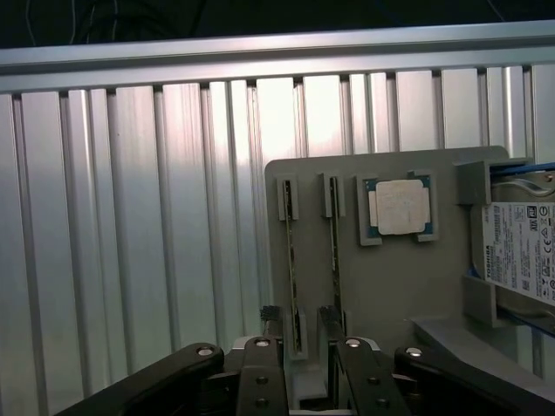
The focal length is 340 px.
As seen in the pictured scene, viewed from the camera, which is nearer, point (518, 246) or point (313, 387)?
point (518, 246)

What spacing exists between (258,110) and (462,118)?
176mm

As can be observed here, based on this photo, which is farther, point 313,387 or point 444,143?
point 444,143

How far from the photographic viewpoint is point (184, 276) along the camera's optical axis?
29.4cm

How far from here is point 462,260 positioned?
0.290 metres

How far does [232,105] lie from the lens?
0.969 feet

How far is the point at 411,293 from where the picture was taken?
0.289 meters

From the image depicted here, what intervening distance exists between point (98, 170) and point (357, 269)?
0.775 ft

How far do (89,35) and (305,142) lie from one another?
118.2cm

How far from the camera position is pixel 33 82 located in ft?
0.954

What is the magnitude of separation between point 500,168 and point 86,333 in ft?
1.185

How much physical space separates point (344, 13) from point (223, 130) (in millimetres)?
1024

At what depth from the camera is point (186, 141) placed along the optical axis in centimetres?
29.4

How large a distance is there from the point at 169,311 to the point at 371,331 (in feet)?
0.568

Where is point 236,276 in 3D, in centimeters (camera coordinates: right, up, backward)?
(-3.5, -5.8, -29.5)

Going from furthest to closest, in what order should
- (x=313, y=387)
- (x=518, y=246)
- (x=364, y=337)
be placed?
(x=364, y=337) → (x=313, y=387) → (x=518, y=246)

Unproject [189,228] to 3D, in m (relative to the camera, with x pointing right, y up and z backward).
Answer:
(-0.075, -0.018, -0.294)

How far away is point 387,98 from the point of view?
11.73 inches

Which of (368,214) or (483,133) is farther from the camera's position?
(483,133)

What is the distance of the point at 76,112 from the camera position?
29.2cm

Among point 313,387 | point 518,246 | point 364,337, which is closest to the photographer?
point 518,246

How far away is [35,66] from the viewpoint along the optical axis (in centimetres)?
29.0

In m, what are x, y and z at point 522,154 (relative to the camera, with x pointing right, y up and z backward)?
(0.214, 0.047, -0.298)
